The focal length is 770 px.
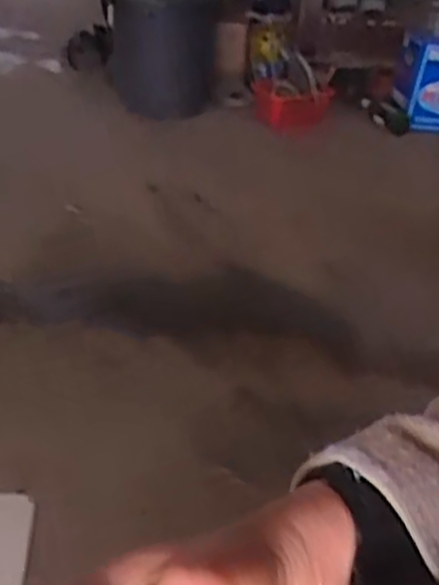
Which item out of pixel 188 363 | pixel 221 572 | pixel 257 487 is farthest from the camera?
pixel 188 363

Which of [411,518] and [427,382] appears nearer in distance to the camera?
[411,518]

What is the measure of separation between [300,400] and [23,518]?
1109 mm

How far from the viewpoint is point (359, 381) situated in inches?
62.44

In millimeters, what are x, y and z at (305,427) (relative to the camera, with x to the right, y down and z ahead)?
(161, 258, 1455)

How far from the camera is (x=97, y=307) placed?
204.6cm

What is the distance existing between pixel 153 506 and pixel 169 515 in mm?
30

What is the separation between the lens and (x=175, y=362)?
1.59 m

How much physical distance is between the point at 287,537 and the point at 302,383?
49.87 inches

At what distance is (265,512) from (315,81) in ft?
8.90

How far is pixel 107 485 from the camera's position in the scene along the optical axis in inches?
48.18

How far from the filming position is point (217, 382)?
4.976 feet

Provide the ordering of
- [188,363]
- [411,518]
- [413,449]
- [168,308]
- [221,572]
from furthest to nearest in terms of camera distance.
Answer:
[168,308], [188,363], [413,449], [411,518], [221,572]

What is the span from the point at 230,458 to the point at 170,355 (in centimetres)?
37.1

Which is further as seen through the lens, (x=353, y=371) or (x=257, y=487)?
(x=353, y=371)

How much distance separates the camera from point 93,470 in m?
1.24

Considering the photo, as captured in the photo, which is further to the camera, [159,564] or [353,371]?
[353,371]

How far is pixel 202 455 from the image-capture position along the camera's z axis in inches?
52.00

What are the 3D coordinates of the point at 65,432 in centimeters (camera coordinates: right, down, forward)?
(-26.9, 24.5, 130.6)

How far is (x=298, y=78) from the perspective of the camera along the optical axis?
2872 millimetres

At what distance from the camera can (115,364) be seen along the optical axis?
155.5cm

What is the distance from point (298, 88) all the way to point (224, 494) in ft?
6.23

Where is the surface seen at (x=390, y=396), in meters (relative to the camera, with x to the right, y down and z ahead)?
(0.343, 0.216, 1.583)
